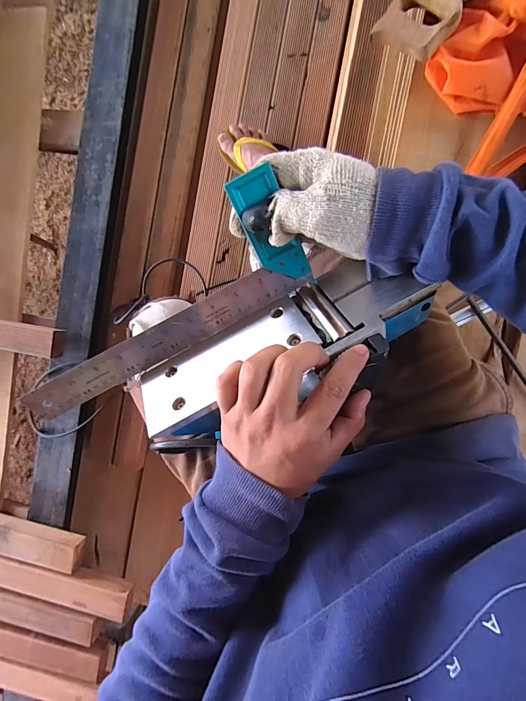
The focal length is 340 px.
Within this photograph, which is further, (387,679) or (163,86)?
(163,86)

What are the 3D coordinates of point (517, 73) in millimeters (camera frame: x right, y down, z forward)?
(338, -368, 445)

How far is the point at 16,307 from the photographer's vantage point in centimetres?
83.0

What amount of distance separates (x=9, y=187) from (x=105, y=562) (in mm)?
1020

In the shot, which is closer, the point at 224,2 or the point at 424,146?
the point at 424,146

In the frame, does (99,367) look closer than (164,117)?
Yes

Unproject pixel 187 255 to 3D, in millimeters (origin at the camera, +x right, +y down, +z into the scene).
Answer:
(-189, -238, 838)

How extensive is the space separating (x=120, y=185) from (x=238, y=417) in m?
0.88

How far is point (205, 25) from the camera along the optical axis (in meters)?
0.84

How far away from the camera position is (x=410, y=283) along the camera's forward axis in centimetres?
28.7

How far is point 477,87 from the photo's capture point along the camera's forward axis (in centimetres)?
45.1

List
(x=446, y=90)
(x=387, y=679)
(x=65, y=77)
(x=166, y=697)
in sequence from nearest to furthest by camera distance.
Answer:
(x=387, y=679), (x=166, y=697), (x=446, y=90), (x=65, y=77)

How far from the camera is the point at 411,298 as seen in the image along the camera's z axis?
28.1cm

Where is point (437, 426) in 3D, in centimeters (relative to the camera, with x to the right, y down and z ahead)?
(17.3, 7.5, 33.2)

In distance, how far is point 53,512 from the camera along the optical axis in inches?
33.66

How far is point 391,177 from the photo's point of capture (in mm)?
243

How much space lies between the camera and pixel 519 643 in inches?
6.12

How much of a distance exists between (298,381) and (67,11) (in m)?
2.70

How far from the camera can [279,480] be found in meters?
0.25

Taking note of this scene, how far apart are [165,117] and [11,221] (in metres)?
0.46

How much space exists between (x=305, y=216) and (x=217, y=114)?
2.505 feet

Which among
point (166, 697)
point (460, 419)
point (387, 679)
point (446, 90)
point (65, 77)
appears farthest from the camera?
point (65, 77)

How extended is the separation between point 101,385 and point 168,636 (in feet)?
0.71
